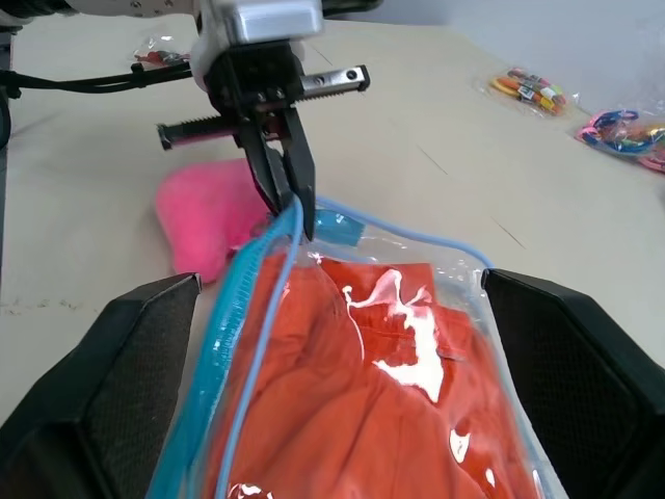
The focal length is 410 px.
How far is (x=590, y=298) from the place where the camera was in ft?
0.237

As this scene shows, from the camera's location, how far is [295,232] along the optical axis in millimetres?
215

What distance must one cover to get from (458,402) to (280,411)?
91 millimetres

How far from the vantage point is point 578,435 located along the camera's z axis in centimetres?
6.6

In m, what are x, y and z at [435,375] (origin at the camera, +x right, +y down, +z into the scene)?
(0.055, 0.065, 0.210)

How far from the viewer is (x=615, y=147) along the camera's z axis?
56.5cm

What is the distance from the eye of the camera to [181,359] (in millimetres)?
88

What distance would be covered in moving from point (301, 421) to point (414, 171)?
29.5 cm

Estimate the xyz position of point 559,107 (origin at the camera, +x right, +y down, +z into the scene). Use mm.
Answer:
(369, -228, 653)

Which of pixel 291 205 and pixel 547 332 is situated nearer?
pixel 547 332

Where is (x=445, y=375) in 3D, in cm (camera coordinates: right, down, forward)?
(6.0, 6.5, 21.2)

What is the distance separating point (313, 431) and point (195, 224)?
14.7cm

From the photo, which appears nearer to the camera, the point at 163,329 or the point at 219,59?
the point at 163,329

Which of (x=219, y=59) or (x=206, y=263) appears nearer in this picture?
(x=219, y=59)

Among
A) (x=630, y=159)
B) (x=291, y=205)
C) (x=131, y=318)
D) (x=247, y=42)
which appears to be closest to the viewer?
(x=131, y=318)

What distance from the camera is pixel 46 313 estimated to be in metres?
0.230

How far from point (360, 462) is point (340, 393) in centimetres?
3.0

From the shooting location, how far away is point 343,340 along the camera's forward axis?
0.694ft

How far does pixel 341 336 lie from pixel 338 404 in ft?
0.128

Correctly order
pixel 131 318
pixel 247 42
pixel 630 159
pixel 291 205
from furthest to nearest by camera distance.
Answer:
1. pixel 630 159
2. pixel 291 205
3. pixel 247 42
4. pixel 131 318

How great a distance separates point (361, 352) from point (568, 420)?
0.479 feet

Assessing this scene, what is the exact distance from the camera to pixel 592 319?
0.068 m

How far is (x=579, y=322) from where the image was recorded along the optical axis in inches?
2.64
